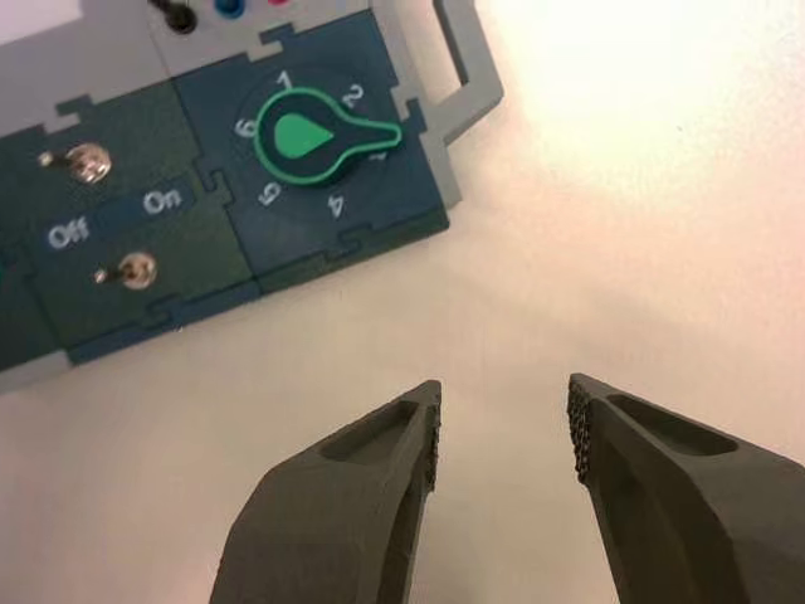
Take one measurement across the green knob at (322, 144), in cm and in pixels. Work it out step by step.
Real span ≈ 3.9 cm
Endpoints: (304, 185), (340, 104)
Span in pixels = √((340 - 304)² + (185 - 104)²) = 89 px
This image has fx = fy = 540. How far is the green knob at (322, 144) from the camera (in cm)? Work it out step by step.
Distance from the camera = focal length × real span / span in pixels = 540 × 3.9 / 89 = 23.7 cm
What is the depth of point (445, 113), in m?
0.259
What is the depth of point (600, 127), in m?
0.350
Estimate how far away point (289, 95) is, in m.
0.232
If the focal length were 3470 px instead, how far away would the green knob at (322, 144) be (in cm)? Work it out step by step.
Distance from the camera = focal length × real span / span in pixels = 3470 × 3.9 / 89 = 152.1 cm
